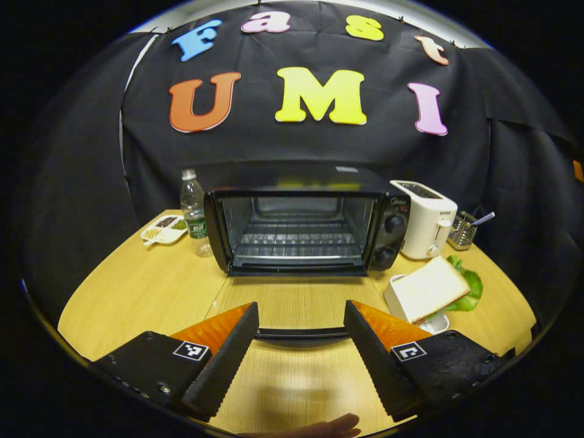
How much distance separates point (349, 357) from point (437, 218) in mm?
339

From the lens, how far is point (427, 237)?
343 millimetres

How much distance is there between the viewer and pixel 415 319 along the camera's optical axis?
0.651ft

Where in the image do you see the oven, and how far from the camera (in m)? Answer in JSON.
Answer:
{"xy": [300, 228], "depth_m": 0.460}

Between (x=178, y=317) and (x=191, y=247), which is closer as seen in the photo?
(x=178, y=317)

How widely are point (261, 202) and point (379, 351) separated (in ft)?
1.588

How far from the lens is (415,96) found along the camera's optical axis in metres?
0.513

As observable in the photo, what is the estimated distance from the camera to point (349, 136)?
637 millimetres

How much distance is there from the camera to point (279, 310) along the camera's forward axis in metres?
0.288

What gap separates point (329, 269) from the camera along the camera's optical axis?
33.8 cm

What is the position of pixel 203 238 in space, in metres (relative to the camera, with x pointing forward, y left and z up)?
(0.408, 0.202, -0.050)

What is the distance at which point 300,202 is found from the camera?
52.0 cm

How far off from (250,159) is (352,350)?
0.705m

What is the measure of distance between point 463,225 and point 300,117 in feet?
2.185

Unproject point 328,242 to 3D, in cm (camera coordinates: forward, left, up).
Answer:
(40.2, -7.6, -5.6)

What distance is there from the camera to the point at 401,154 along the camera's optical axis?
24.80 inches

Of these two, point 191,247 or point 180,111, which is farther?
point 180,111
